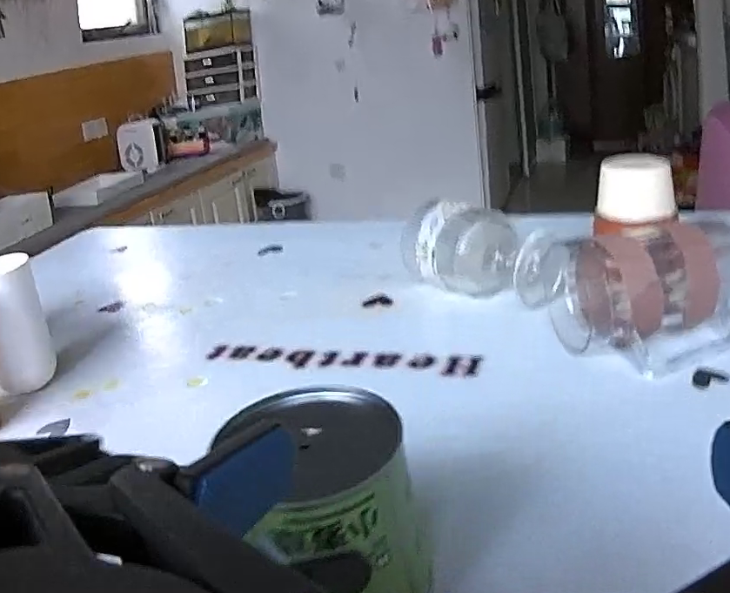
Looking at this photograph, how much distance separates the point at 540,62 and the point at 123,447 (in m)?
4.23

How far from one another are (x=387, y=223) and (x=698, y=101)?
2.80 m

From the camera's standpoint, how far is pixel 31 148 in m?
2.47

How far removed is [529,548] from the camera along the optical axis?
268 millimetres

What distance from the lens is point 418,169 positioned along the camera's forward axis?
307.5 centimetres

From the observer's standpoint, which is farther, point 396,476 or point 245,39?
point 245,39

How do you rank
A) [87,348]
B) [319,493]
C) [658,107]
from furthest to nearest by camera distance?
[658,107] > [87,348] > [319,493]

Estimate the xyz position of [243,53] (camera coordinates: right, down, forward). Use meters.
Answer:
(-0.650, -1.189, 3.059)

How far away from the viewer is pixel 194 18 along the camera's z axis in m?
3.01

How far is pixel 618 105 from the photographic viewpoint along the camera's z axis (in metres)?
4.25

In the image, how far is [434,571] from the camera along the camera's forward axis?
10.50 inches

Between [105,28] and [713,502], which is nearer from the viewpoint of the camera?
[713,502]

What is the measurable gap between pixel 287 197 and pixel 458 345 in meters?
2.86

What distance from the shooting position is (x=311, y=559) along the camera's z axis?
0.20 meters

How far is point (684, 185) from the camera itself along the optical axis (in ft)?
8.55

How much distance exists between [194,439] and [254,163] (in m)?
2.86

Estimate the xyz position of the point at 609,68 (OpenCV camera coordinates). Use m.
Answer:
(1.695, -1.635, 4.172)
